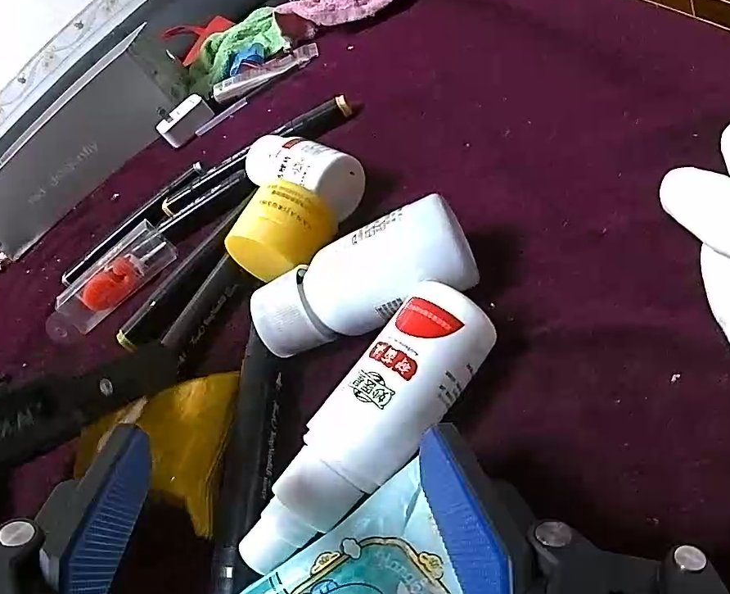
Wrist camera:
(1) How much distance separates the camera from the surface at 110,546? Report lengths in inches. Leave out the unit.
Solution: 3.1
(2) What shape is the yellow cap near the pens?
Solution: It is a short, round cylinder.
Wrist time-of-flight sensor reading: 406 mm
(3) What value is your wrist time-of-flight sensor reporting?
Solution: My wrist time-of-flight sensor is reporting 406 mm.
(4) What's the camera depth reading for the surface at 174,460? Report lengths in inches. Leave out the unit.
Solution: 6.2
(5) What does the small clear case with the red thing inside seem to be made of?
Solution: Transparent plastic
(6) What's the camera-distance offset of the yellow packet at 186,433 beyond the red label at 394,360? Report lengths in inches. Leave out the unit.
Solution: 1.1
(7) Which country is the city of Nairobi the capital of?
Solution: Nairobi is the capital of Kenya.
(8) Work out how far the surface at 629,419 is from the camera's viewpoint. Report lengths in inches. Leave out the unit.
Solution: 4.8
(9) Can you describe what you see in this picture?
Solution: White bottles, a yellow cap, dark pens, a clear case and some packets are spread over a dark maroon cloth, with two blue-padded gripper fingers at the bottom edge and part of a white object at the right.
